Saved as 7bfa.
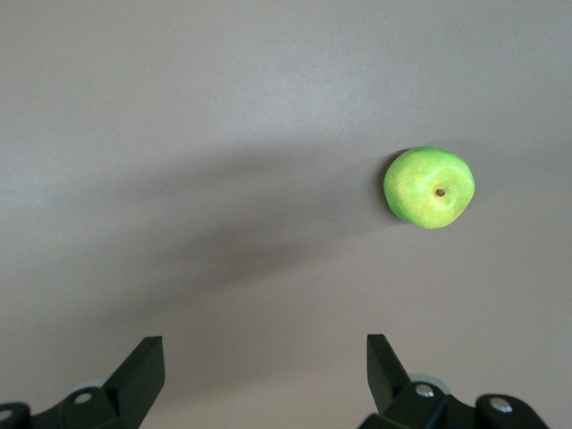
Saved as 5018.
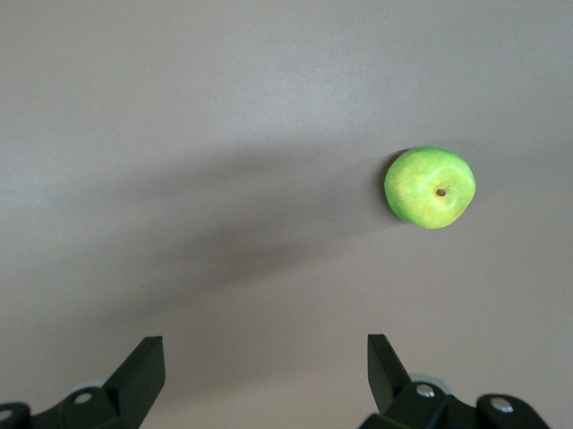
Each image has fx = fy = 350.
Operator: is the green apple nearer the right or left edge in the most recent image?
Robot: Right
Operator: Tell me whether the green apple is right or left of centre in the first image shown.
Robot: Right
